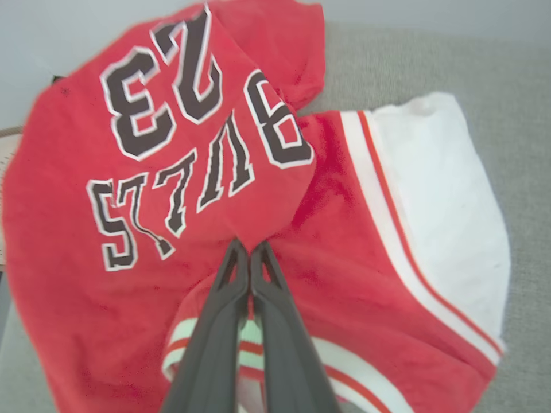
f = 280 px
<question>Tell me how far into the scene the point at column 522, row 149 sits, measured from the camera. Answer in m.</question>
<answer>0.185 meters.</answer>
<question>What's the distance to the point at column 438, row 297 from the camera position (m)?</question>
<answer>0.155 meters.</answer>
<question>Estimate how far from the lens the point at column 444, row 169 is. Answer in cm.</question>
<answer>15.8 centimeters.</answer>
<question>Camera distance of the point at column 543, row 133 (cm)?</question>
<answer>18.8 centimeters.</answer>
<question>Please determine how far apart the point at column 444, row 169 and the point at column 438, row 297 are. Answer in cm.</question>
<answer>7.0 centimeters.</answer>
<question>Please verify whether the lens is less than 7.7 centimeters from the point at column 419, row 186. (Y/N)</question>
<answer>N.</answer>
